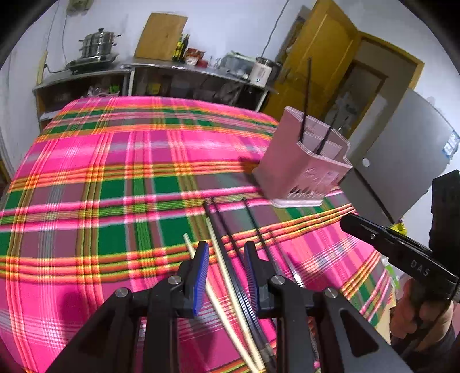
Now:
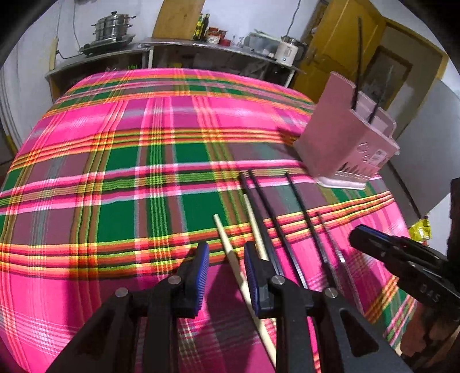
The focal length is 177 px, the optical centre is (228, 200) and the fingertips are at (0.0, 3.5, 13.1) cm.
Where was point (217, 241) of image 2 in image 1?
[186, 254]
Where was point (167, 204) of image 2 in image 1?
[149, 227]
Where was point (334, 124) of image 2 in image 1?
[284, 155]
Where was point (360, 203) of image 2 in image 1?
[315, 218]
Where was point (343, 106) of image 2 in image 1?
[291, 139]
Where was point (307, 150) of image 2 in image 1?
[263, 177]
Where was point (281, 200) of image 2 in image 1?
[237, 221]
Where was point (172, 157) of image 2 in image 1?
[151, 189]
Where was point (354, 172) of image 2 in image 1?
[306, 192]
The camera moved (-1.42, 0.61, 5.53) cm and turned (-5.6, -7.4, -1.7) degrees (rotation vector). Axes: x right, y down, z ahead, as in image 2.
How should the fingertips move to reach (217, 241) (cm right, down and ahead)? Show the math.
Same point in image 1: (186, 254)
Lens distortion: small
With the camera's turn undone = (186, 254) rotated by (5.6, 7.4, 1.7) degrees = (209, 234)
Shift in x = 209 - 217 = -8 px, too small to triangulate
Depth by eye: about 14.4 cm
Right of the camera = (x - centre x) * depth / focal length = (217 - 228) * 14.4 / 177 = -0.9 cm
Down from the camera = (y - centre y) * depth / focal length = (241 - 200) * 14.4 / 177 = 3.3 cm
From the fingertips = (right, down, depth) - fingertips = (-0.9, 3.3, 14.4) - (0.0, 3.5, 13.1) = (-0.9, -0.2, 1.3) cm
Would closing now pinch that exact spot? maybe
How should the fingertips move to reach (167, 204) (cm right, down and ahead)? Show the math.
Same point in image 1: (149, 227)
Lens distortion: small
With the camera's turn undone = (149, 227) rotated by (5.6, 7.4, 1.7) degrees = (175, 207)
Shift in x = 175 - 167 = 8 px, too small to triangulate
Depth by eye: about 15.0 cm
Right of the camera = (x - centre x) * depth / focal length = (167 - 228) * 15.0 / 177 = -5.2 cm
Down from the camera = (y - centre y) * depth / focal length = (204 - 200) * 15.0 / 177 = 0.3 cm
From the fingertips = (right, down, depth) - fingertips = (-5.2, 0.3, 15.0) - (0.0, 3.5, 13.1) = (-5.2, -3.2, 1.9) cm
Would closing now pinch that exact spot? no
